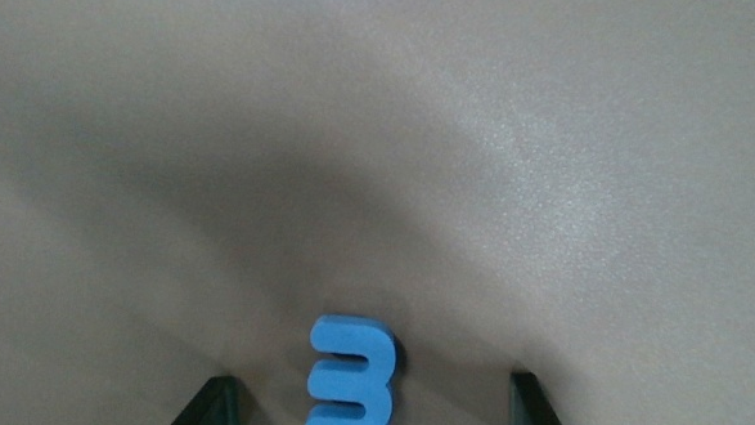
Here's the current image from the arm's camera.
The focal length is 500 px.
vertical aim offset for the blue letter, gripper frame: 0.014 metres up
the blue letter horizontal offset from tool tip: 0.005 metres to the left
